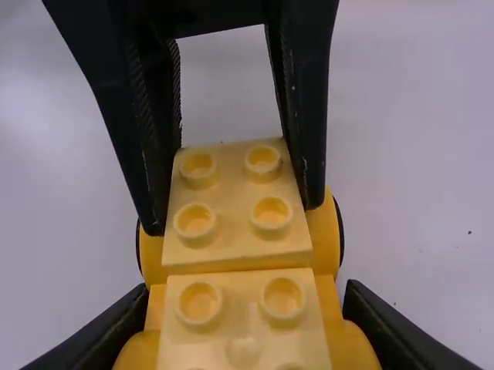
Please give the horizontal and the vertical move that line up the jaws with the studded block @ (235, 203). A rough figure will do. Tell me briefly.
That's 0.00 m to the left and 0.04 m up.

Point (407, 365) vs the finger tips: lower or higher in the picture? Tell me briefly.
Point (407, 365) is lower in the picture.

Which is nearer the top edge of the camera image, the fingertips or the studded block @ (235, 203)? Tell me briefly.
The studded block @ (235, 203) is closer to the top edge than the fingertips.

